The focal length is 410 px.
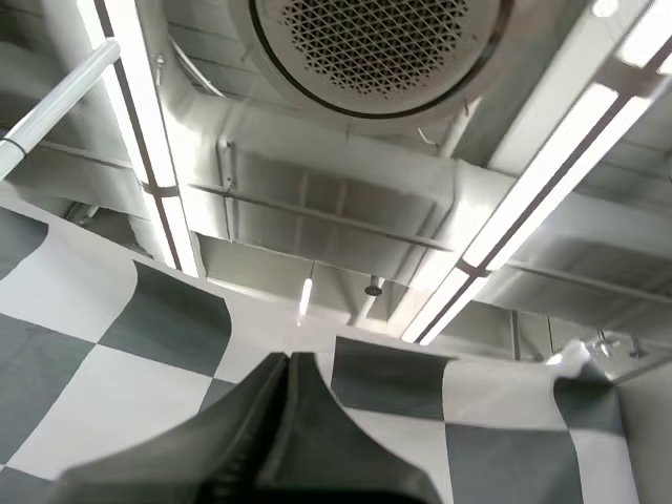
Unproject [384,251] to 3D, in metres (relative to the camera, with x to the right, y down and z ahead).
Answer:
(0.261, -0.027, 2.307)

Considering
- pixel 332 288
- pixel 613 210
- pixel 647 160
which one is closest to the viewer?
pixel 647 160

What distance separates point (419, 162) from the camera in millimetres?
1984

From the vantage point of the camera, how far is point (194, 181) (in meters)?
2.120

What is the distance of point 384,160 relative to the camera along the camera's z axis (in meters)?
1.967

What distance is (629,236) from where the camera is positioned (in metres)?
1.981

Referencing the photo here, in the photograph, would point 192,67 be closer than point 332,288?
Yes

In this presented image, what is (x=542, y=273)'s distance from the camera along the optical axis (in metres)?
2.238

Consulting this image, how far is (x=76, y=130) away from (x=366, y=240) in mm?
1634

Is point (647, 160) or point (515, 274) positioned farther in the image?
point (515, 274)

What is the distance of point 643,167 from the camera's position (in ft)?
5.941

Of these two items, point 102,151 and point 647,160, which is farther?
point 102,151

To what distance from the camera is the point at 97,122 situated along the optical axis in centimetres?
202.3

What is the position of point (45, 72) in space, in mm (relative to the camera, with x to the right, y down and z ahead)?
(-1338, -839, 1841)

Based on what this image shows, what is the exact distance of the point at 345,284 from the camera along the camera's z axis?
3.183m

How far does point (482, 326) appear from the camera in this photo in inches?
127.23

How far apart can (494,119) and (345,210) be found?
0.818 m

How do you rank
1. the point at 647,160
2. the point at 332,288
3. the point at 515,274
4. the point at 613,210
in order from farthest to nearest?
the point at 332,288 > the point at 515,274 > the point at 613,210 > the point at 647,160

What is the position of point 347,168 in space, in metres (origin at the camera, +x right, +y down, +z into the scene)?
(0.040, -0.417, 1.934)

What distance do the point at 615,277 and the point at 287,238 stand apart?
71.31 inches

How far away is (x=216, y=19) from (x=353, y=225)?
3.704 ft

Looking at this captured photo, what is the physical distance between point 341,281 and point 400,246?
1015 mm

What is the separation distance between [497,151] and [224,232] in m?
1.554
